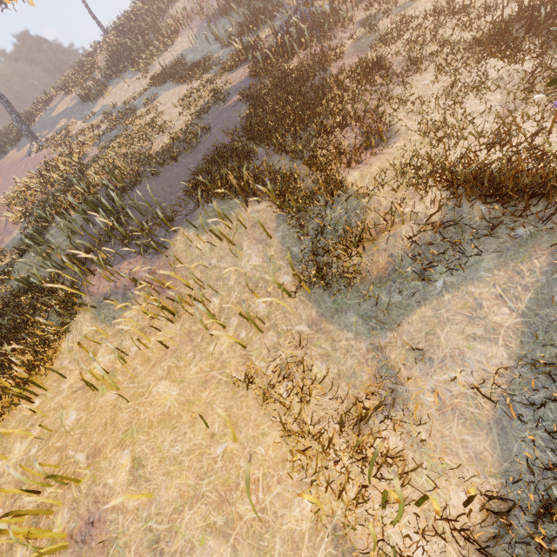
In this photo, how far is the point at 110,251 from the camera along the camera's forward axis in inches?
381

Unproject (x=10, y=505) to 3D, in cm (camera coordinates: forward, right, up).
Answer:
(534, -514, -435)

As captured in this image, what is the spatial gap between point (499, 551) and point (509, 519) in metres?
0.40

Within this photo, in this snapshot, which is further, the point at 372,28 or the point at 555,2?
the point at 372,28

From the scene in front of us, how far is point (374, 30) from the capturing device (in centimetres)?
1169

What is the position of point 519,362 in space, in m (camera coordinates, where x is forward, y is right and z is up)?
(4.02, 3.47, -1.21)

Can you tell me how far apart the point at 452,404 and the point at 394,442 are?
111 cm

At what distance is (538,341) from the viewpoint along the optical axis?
432 cm

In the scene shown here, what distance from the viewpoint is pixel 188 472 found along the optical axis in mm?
4688

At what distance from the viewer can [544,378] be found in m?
4.14

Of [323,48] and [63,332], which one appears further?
[323,48]

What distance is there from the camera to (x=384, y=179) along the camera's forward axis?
6758mm

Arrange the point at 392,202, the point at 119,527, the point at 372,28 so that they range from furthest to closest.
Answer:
the point at 372,28 → the point at 392,202 → the point at 119,527

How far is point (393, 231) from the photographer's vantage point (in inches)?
223

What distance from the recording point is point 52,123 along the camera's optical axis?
2750cm

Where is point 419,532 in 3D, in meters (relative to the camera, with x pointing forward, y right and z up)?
(3.28, 1.66, -2.98)

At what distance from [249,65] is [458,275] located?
15.3 m

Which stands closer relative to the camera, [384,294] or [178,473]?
[178,473]

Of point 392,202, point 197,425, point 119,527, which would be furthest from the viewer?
point 392,202

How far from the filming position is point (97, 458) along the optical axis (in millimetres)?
5246

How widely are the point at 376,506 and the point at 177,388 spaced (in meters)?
4.38

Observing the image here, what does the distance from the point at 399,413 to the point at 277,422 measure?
2.16 m

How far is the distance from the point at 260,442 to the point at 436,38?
1306 centimetres
